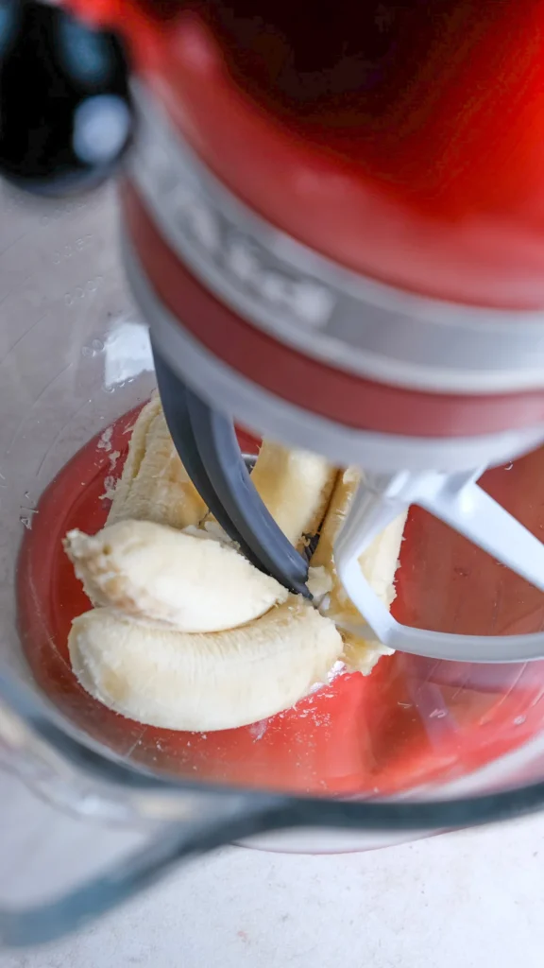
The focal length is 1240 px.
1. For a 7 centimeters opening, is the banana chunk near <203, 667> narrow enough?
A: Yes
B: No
A
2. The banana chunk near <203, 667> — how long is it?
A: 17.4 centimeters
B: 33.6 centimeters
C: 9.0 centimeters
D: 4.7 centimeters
C
